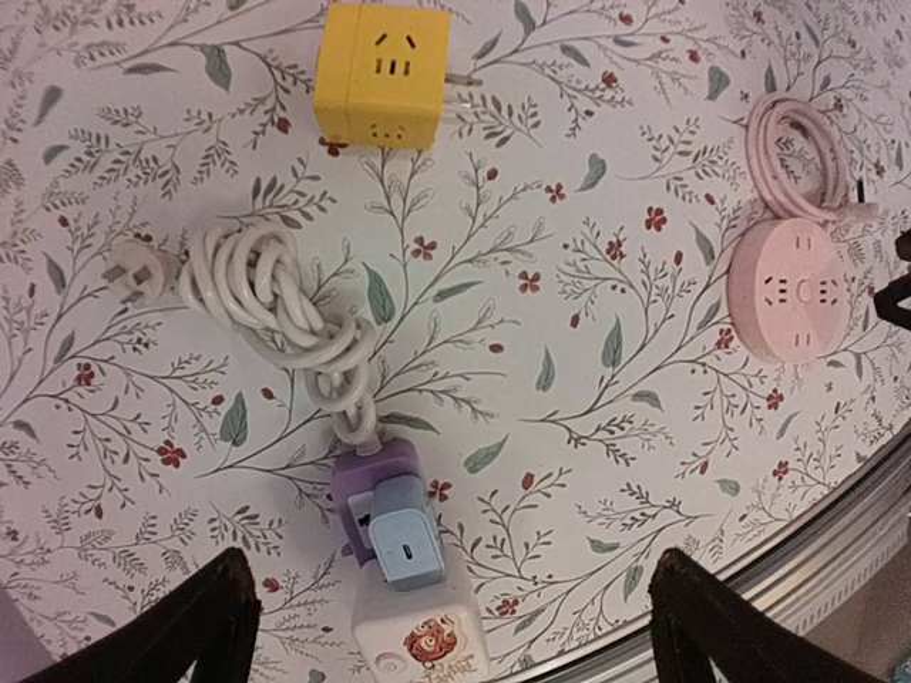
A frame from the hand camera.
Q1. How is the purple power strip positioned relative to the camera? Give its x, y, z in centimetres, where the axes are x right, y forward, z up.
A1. (-4.7, 24.0, -7.1)

